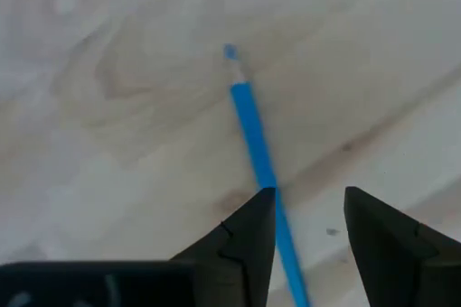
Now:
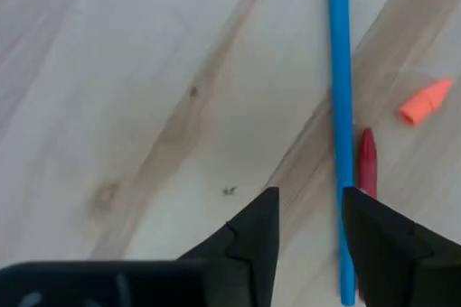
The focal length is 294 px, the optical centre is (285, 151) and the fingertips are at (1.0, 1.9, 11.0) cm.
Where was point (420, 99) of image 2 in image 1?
out of view
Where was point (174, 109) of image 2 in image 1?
[324, 156]
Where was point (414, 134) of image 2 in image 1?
out of view
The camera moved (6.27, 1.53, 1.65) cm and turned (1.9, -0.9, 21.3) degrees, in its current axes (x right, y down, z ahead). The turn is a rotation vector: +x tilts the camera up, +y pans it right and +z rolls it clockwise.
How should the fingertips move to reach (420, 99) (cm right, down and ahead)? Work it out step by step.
Match in image 1: out of view, so can't triangulate
Depth ≈ 11.9 cm
Right of the camera = (x − centre x) × depth / focal length = (420 − 285) × 11.9 / 294 = 5.5 cm
Down from the camera = (y − centre y) × depth / focal length = (99 − 151) × 11.9 / 294 = -2.1 cm
Offset = (right, down, depth) − fingertips = (5.5, -2.1, 11.9) − (1.0, 1.9, 11.0) = (4.5, -4.0, 0.9) cm
If I closed now, would that point be between the fingertips? no
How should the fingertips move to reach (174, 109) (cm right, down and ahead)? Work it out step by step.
Match in image 1: (324, 156)
Lens distortion: small
Corrected for the turn = (324, 156) rotated by (-1.9, 0.9, -21.3) degrees = (330, 150)
Disparity in x = 330 − 174 = 156 px
Pixels from centre = 330 − 285 = 45 px
Depth = (focal length × move right − pixels from centre × move ahead) / disparity = (294 × 6.27 − 45 × 1.65) / 156 = (1843.38 − 74.25) / 156 = 1769.13 / 156 = 11.3 cm
Right of the camera = (x − centre x) × depth / focal length = (174 − 285) × 11.3 / 294 = -4.3 cm
Down from the camera = (y − centre y) × depth / focal length = (109 − 151) × 11.3 / 294 = -1.6 cm
Offset = (right, down, depth) − fingertips = (-4.3, -1.6, 11.3) − (1.0, 1.9, 11.0) = (-5.3, -3.5, 0.3) cm
If I closed now, would that point be between the fingertips? no
